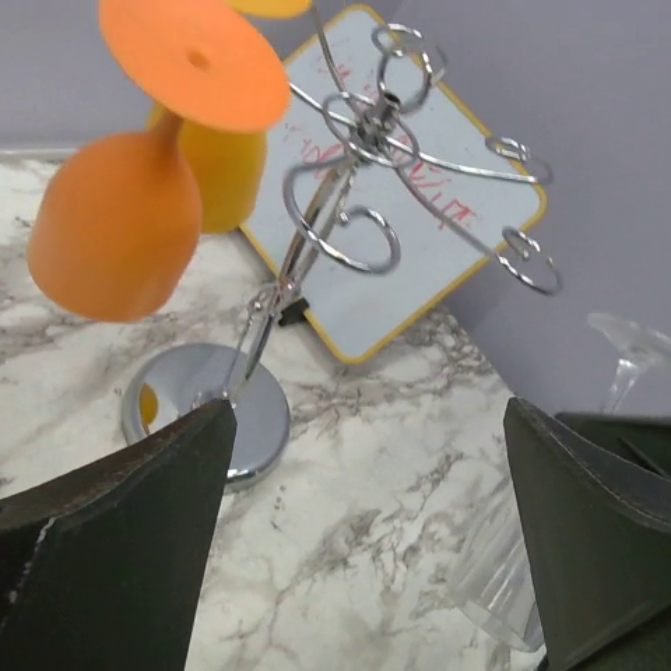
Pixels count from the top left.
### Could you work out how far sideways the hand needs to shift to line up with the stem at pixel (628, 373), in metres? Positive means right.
0.141

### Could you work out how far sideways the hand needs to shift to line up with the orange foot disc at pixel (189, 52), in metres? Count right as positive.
-0.075

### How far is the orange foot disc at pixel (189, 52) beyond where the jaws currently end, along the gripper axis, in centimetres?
14.6

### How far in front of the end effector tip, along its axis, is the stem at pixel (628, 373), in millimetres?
105

